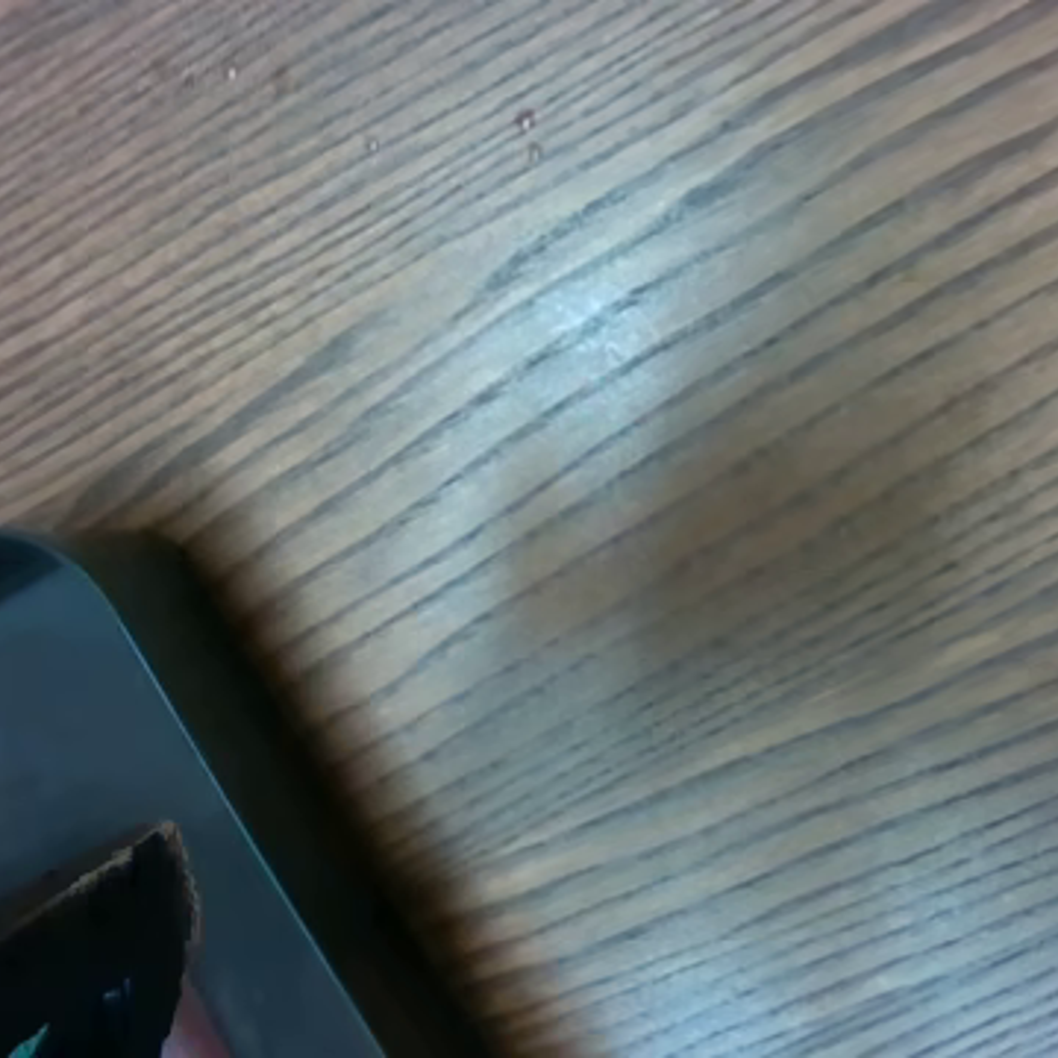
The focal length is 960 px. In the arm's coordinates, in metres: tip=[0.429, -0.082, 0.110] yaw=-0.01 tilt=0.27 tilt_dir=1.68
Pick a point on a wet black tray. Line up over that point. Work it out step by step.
Wet black tray: at (10, 706)
Spot straight below the gripper: (664, 602)
Offset right in the picture ≈ -0.150 m
Offset up in the picture ≈ -0.026 m
Picture right, in the arm's axes = (cos(yaw), sin(yaw)) = (cos(-0.01), sin(-0.01)) = (1.000, -0.010)
Picture up, in the arm's axes = (-sin(yaw), cos(yaw)) = (0.010, 1.000)
Move = offset right × picture right + offset up × picture up = -0.150 × (1.000, -0.010) + (-0.026) × (0.010, 1.000) = (-0.150, -0.024) m
Target = tip + move = (0.429, -0.082) + (-0.150, -0.024) = (0.279, -0.106) m
Distance to move = √((-0.150)² + (-0.024)²) = 0.152 m
Lined up to begin with (within 0.02 m)? 0.152 ≥ 0.02, so no
